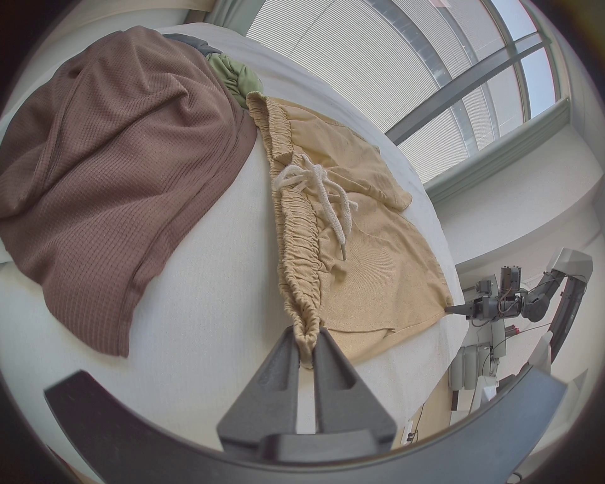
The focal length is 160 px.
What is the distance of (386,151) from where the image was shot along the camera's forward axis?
2.157ft

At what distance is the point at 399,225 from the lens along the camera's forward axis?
0.30m

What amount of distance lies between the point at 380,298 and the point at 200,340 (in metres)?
0.19

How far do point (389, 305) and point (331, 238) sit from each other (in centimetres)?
13.8

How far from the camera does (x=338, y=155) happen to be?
229mm

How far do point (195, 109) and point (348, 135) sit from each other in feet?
0.94

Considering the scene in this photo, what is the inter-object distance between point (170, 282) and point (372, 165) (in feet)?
1.15

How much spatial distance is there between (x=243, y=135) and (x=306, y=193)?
112 mm

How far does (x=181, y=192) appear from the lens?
99mm

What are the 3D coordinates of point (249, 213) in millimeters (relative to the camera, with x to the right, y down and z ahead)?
(-49, -27, 144)

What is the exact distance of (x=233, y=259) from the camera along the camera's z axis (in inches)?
4.71

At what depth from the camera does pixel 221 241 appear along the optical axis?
12.0 centimetres

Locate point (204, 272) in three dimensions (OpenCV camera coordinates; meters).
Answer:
(-0.069, 0.021, 0.103)

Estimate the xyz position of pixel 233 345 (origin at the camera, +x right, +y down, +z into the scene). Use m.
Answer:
(-0.048, 0.070, 0.095)

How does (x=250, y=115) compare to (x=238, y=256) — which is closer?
(x=238, y=256)

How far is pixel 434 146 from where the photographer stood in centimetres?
112.9

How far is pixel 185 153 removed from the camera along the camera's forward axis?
0.340ft

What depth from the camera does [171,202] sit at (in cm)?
9.1

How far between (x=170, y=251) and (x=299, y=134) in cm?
18.9

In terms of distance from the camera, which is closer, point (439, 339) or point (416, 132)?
point (439, 339)

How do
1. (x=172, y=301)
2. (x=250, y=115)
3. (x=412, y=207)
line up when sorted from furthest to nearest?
1. (x=412, y=207)
2. (x=250, y=115)
3. (x=172, y=301)

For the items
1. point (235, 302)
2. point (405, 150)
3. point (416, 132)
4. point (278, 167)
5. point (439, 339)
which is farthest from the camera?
point (405, 150)

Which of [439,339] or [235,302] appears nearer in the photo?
[235,302]
